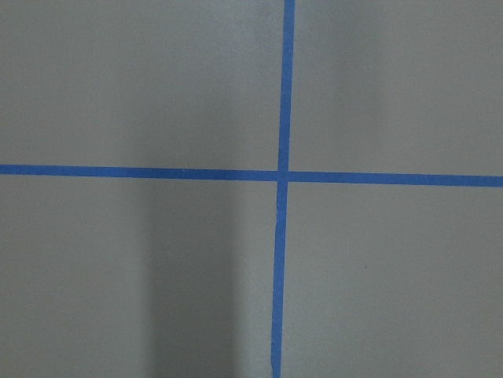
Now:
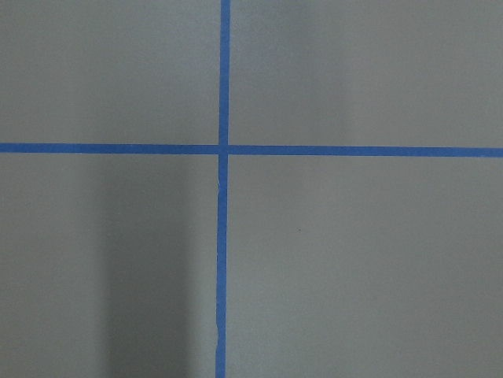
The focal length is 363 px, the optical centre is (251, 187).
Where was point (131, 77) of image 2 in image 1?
[184, 95]
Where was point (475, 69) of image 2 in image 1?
out of view
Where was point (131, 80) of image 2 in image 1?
[184, 98]
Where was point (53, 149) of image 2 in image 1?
[102, 172]
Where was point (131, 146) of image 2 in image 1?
[183, 170]
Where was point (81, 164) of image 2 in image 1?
[131, 189]
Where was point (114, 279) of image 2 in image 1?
[164, 311]
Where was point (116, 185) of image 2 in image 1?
[167, 212]
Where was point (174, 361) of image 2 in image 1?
out of view
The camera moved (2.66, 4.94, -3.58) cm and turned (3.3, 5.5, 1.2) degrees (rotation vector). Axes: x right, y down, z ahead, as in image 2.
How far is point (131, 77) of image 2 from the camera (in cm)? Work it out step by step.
In image 1: (184, 95)
Lens distortion: small
With the camera's turn undone = (184, 95) rotated by (-3.3, -5.5, -1.2) degrees = (147, 117)
Shift in y = 117 - 77 = 40 px
Pixels from centre = 117 - 187 = -70 px
Depth = (focal length * move down - pixels from centre * move ahead) / shift = (363 * 4.94 - (-70) * (-3.58)) / 40 = (1793.22 - 250.6) / 40 = 1542.62 / 40 = 38.6 cm
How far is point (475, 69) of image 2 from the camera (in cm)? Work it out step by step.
In image 1: out of view, so can't triangulate
Depth: about 39.3 cm
